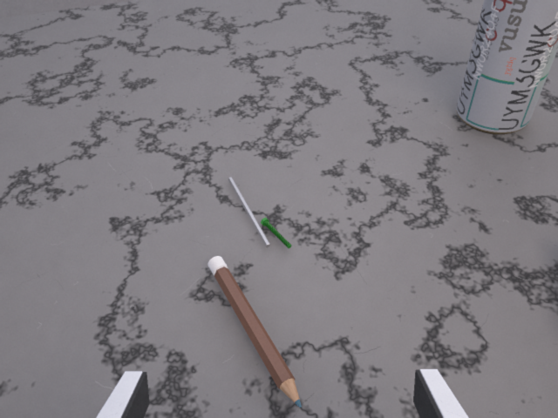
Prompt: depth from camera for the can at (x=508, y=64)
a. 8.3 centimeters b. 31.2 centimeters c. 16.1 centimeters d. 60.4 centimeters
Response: b.

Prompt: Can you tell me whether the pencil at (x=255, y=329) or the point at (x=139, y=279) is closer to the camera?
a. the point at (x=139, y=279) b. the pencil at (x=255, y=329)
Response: b.

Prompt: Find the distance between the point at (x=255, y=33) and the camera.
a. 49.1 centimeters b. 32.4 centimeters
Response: a.

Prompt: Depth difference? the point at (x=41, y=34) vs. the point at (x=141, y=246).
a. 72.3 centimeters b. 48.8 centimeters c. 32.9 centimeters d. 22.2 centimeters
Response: d.

